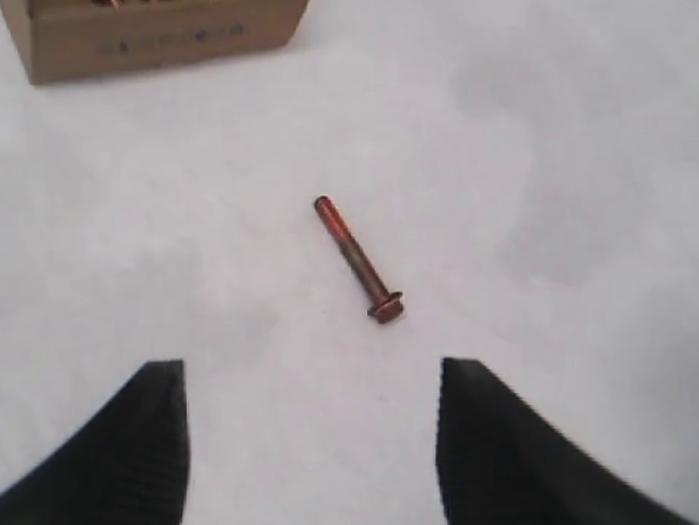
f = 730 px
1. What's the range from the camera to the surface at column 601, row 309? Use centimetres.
Somewhere near 43.0 cm.
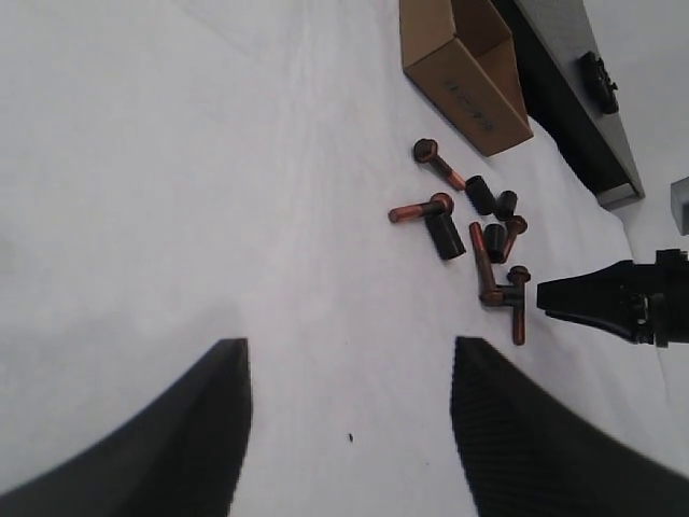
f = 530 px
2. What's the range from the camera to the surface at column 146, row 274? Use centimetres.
Somewhere near 21.0 cm.
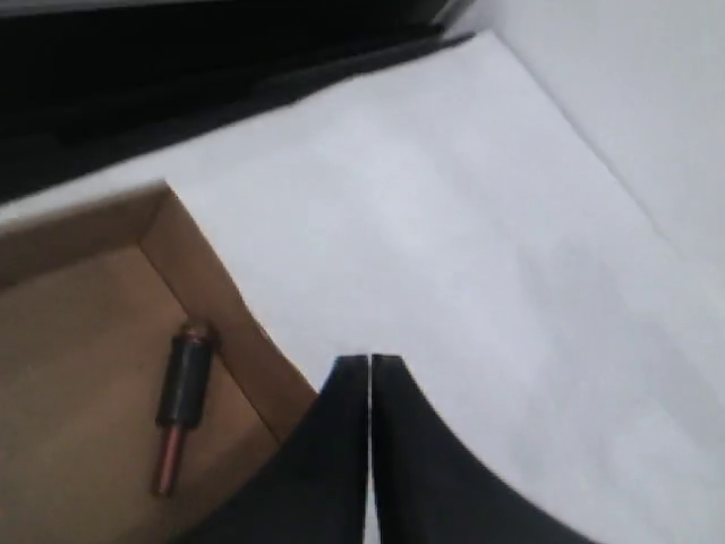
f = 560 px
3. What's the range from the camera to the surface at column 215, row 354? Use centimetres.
Somewhere near 26.1 cm.
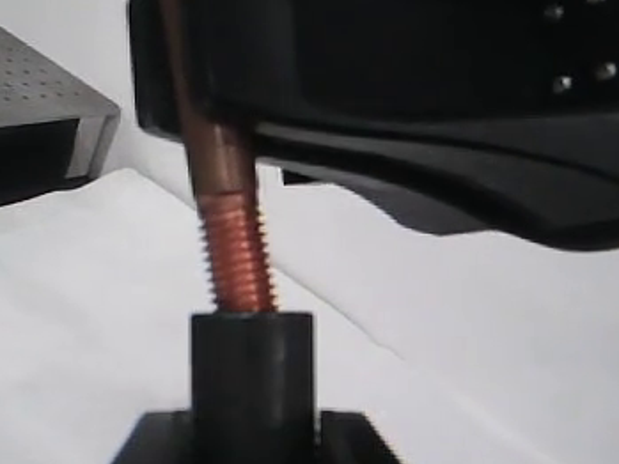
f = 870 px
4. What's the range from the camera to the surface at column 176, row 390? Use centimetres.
Somewhere near 64.7 cm.
